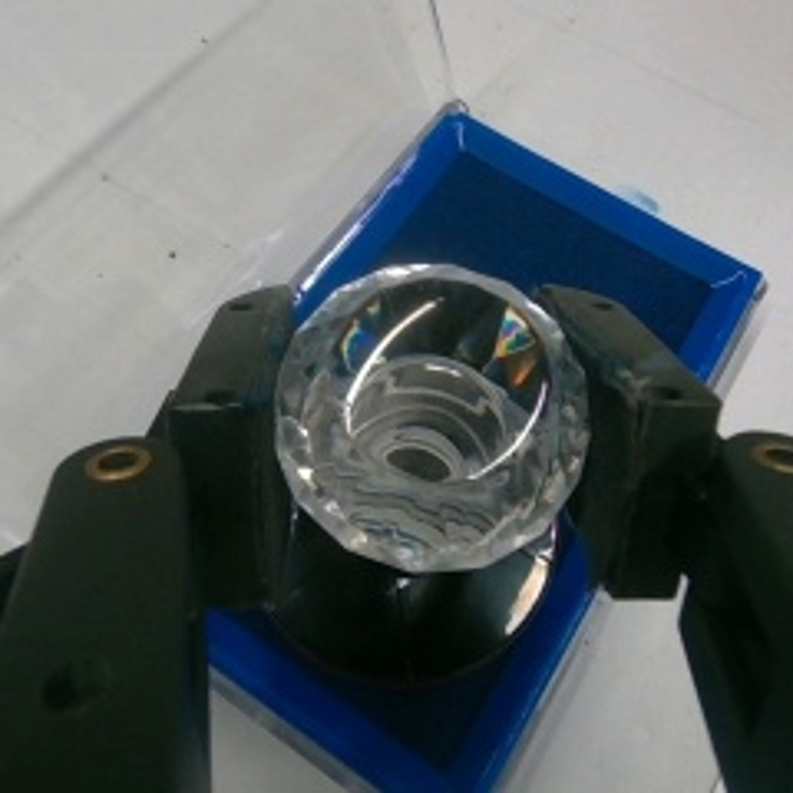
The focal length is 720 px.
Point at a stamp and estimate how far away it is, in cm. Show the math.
Pixel: (431, 424)
Opposite edges: (432, 265), (432, 573)
Apparent span = 573 - 265 = 308 px
Real span ≈ 4.3 cm
Distance = focal length × real span / apparent span = 720 × 4.3 / 308 = 10.1 cm
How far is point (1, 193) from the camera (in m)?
0.177
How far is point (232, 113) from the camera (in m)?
0.191
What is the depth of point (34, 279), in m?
0.167
